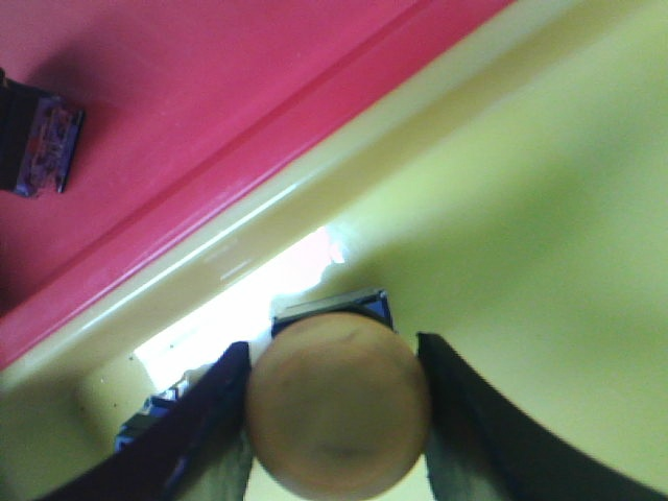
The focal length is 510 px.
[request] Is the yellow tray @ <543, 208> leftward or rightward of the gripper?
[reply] right
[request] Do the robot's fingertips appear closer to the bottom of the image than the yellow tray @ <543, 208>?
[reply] yes
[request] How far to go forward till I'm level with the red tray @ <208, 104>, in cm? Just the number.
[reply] 9.8
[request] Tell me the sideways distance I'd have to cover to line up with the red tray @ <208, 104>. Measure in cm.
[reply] left by 4.9
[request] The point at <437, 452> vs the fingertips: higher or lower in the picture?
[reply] lower
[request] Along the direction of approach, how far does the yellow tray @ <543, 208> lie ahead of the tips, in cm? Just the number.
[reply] 7.4
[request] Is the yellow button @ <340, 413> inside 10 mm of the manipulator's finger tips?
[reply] no
